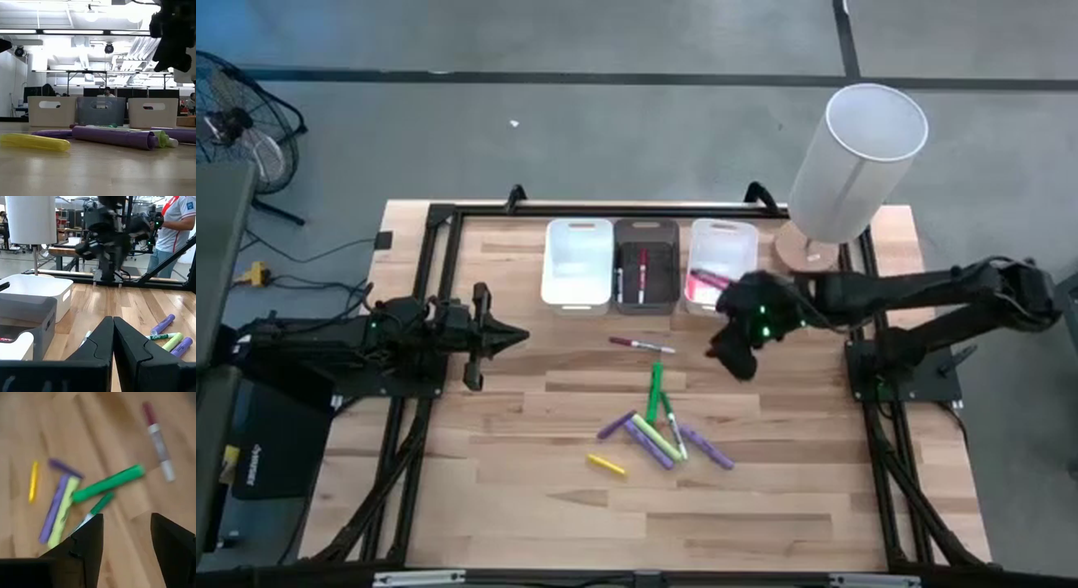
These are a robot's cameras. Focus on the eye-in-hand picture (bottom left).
depth of the green marker seen at [108, 483]
(in cm) Digits only.

26.7

In the photo, does the green marker seen at [108, 483] appear to the left of the hand? (Y/N)

Y

